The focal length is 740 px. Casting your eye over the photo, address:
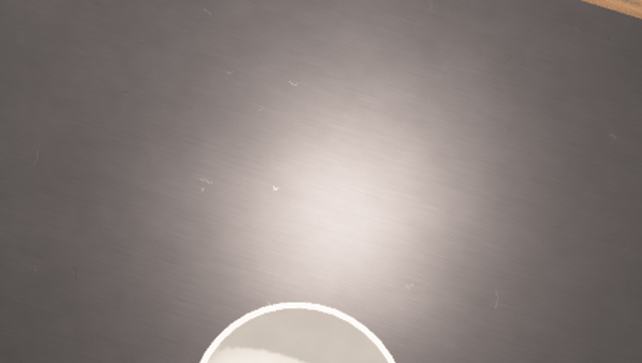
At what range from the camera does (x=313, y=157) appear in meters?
0.459

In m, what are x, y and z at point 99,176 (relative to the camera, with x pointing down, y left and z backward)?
(-0.003, 0.131, -0.430)

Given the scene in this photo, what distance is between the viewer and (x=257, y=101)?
1.545 feet

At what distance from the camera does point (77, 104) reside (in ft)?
1.475

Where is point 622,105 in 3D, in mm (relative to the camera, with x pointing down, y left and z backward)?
(-51, -206, -516)

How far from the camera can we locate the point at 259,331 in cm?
38.0

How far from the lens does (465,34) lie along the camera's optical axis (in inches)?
20.57

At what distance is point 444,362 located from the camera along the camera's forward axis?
0.412m

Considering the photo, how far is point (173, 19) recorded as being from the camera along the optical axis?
1.605ft

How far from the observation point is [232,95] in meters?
0.470

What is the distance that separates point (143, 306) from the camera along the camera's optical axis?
0.399 meters
